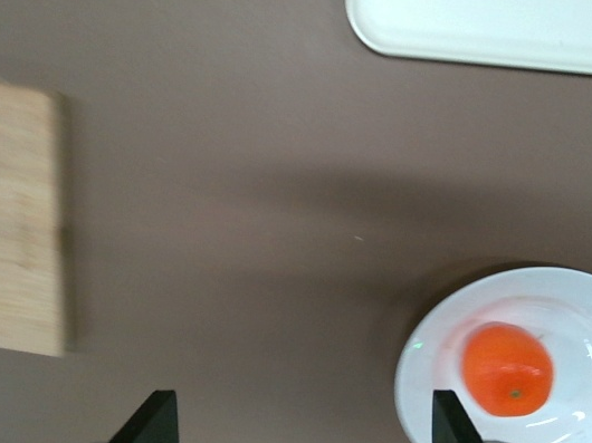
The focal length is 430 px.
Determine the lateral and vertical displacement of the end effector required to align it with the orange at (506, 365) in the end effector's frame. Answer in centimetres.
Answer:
15.0 cm right, 5.9 cm down.
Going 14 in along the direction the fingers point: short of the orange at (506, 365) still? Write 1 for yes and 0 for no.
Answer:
0
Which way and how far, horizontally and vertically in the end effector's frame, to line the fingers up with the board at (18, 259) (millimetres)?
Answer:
263 mm left, 23 mm up.
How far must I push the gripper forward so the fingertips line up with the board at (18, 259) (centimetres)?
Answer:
21.1 cm.
